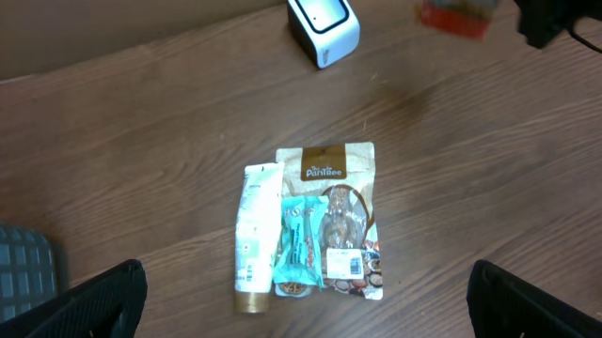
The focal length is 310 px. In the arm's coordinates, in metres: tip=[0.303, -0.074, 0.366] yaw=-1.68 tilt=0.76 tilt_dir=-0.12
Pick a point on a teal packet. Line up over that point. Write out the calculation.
Teal packet: pixel (297, 268)
Going straight down, the gripper lands at: (297, 268)
Offset right in the picture ≈ 0.001 m
Offset up in the picture ≈ 0.000 m
Picture right, in the arm's axes = (cos(yaw), sin(yaw)) = (cos(-1.68), sin(-1.68)) = (-0.109, -0.994)
Picture up, in the arm's axes = (-sin(yaw), cos(yaw)) = (0.994, -0.109)
Move = offset right · picture right + offset up · picture up = 0.001 · (-0.109, -0.994) + 0.000 · (0.994, -0.109) = (0.000, -0.001) m
Goal = tip + move = (0.303, -0.074) + (0.000, -0.001) = (0.303, -0.075) m
Length of the move = √(0.000² + (-0.001)²) = 0.001 m
Lined up already (within 0.02 m)? 0.001 < 0.02, so yes
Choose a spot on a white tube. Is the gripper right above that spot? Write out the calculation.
White tube: pixel (258, 220)
Going straight down, the gripper lands at: (297, 268)
Offset right in the picture ≈ -0.058 m
Offset up in the picture ≈ 0.068 m
Picture right, in the arm's axes = (cos(yaw), sin(yaw)) = (cos(-1.68), sin(-1.68)) = (-0.109, -0.994)
Picture up, in the arm's axes = (-sin(yaw), cos(yaw)) = (0.994, -0.109)
Move = offset right · picture right + offset up · picture up = -0.058 · (-0.109, -0.994) + 0.068 · (0.994, -0.109) = (0.074, 0.050) m
Goal = tip + move = (0.303, -0.074) + (0.074, 0.050) = (0.377, -0.024) m
Length of the move = √(0.074² + 0.050²) = 0.089 m
Lined up (within 0.02 m)? 0.089 ≥ 0.02, so no
